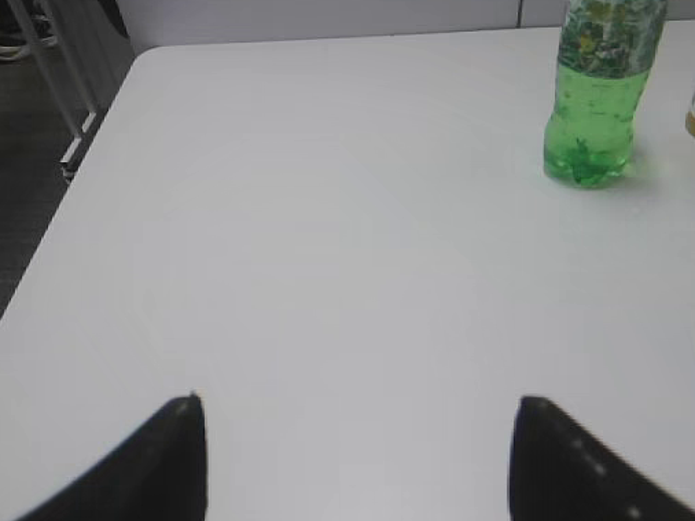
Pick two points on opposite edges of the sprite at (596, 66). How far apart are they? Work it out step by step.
True span: about 5.4 cm
Opposite edges: (556, 60), (648, 75)
Span in the image = sqrt((648 - 556)^2 + (75 - 60)^2) = 93 px
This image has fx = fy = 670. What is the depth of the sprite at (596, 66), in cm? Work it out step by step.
Distance from the camera = focal length * true span / span in the image = 670 * 5.4 / 93 = 38.9 cm
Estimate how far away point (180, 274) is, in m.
0.426
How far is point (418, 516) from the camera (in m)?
0.314
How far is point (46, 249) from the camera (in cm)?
44.7
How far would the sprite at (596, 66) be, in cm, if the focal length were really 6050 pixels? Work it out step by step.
Distance from the camera = focal length * true span / span in the image = 6050 * 5.4 / 93 = 351.3 cm
